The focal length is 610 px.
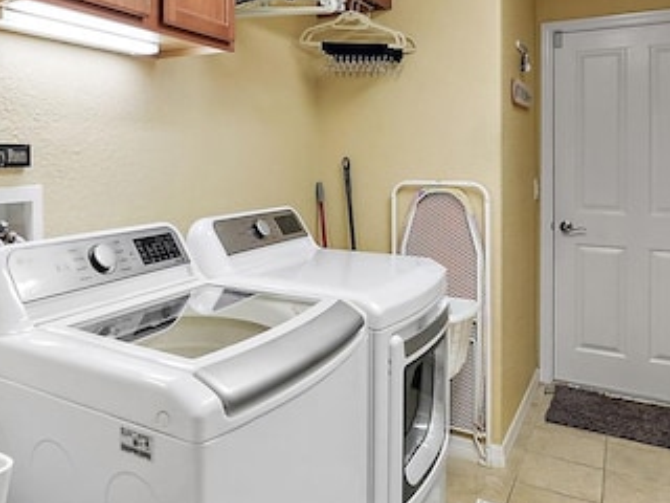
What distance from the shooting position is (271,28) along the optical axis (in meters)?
2.65

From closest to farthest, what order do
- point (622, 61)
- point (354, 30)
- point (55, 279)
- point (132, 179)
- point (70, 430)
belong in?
point (70, 430) → point (55, 279) → point (132, 179) → point (354, 30) → point (622, 61)

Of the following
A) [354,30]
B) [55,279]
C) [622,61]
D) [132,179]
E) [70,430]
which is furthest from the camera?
[622,61]

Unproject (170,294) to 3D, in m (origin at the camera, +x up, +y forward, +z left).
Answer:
(-0.11, 1.64, 0.45)

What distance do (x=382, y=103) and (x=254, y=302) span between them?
5.57ft

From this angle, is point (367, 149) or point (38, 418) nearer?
point (38, 418)

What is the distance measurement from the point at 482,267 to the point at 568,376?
150cm

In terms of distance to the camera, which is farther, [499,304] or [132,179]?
[499,304]

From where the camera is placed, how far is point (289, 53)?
2.82m

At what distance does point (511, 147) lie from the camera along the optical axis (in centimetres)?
309

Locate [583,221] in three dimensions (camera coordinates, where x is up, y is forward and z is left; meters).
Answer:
(0.21, 3.92, -1.43)

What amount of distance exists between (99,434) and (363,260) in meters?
1.27

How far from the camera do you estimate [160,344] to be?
4.21ft

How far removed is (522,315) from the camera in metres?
3.50

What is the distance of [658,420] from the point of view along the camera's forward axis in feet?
12.0

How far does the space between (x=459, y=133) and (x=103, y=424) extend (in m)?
2.22

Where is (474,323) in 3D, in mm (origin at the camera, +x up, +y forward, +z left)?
(-302, 2929, -592)

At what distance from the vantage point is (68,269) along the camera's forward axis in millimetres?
1398

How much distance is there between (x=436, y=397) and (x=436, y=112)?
137 cm

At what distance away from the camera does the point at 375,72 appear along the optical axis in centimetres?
299

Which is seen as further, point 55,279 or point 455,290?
point 455,290

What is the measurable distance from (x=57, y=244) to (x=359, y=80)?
202 cm

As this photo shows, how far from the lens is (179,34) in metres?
1.57
